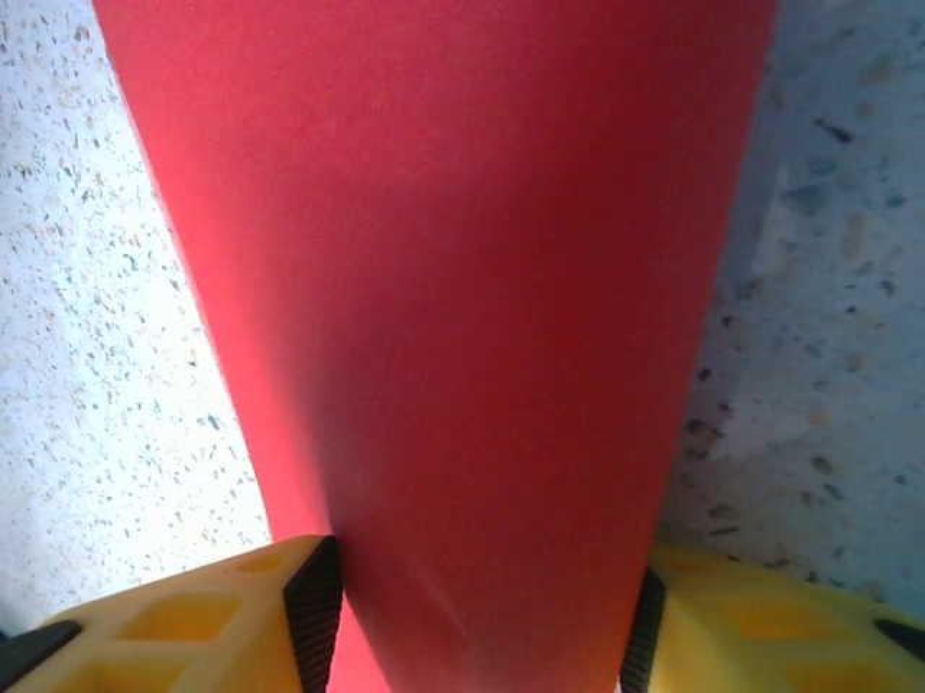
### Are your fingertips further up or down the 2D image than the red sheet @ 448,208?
Down.

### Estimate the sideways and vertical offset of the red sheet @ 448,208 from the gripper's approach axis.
0.003 metres to the left, 0.057 metres up.

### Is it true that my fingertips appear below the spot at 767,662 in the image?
No.

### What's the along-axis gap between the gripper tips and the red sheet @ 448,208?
0.005 metres.

